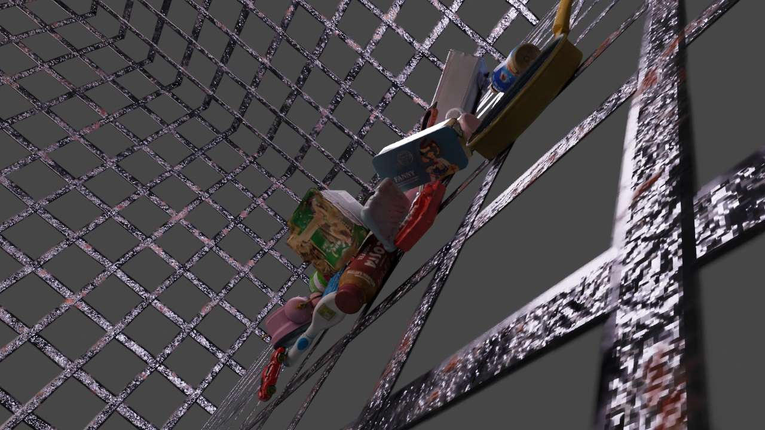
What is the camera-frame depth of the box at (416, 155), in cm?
100.7
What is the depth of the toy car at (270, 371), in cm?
103.5
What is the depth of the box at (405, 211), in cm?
89.6
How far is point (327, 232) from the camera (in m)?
0.841
